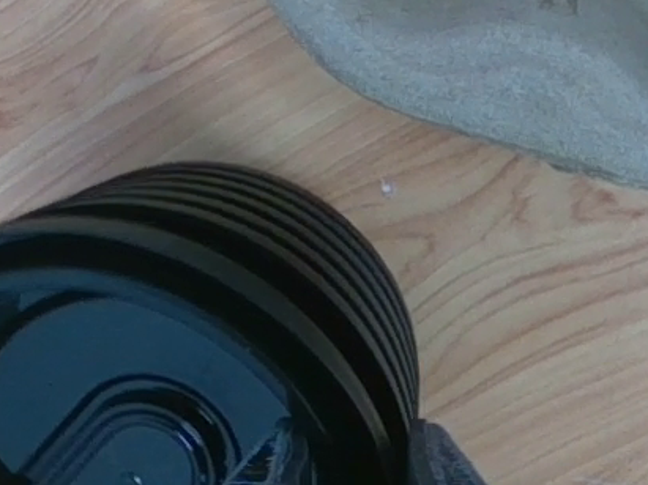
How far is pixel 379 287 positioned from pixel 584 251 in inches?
1.78

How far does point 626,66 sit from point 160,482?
0.313 feet

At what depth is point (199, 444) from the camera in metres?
0.156

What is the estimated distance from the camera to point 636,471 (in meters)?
0.224

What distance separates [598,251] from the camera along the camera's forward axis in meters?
0.217

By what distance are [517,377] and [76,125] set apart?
4.43 inches

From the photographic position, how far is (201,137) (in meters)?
0.227

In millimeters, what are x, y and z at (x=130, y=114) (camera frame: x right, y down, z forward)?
(-42, -28, 229)

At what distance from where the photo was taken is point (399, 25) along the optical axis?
0.514 feet

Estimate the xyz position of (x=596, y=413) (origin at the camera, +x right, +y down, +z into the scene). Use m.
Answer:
(0.061, 0.038, 0.223)

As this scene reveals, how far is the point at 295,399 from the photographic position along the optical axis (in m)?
0.140

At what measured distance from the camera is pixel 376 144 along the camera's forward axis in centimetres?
22.1

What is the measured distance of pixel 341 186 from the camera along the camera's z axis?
224 millimetres

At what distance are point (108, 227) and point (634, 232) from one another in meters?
0.121

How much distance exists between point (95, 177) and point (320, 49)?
93mm

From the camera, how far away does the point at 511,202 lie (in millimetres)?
218

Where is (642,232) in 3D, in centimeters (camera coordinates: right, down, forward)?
(6.8, -0.2, 21.5)

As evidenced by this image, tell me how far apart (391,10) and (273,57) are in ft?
0.212
